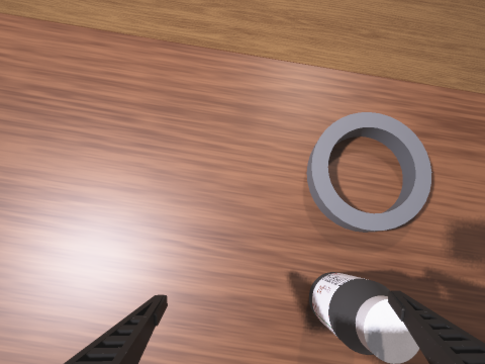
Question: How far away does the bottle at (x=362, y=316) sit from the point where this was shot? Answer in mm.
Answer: That's 163 mm.

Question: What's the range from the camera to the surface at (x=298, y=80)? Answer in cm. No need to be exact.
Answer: Estimated at 31 cm.

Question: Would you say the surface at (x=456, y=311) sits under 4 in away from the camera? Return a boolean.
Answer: false

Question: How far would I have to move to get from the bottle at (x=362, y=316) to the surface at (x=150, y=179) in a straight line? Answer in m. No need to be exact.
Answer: About 0.21 m, straight-line.

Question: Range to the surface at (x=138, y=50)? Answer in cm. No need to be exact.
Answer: The depth is 32 cm.

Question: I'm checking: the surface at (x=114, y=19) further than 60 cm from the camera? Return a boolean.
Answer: true

